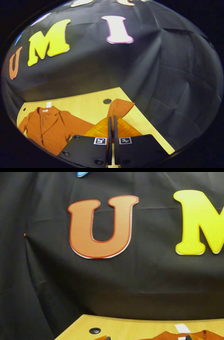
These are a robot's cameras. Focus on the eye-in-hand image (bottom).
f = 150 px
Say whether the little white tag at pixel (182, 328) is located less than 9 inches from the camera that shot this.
No
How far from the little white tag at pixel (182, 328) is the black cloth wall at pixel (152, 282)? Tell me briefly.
Around 10.0 inches.
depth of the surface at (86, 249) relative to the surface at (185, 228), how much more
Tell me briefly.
The gap is 5.4 inches.
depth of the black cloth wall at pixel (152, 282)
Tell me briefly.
It's roughly 22.3 inches from the lens.
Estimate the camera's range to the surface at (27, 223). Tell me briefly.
Depth: 28.8 inches.
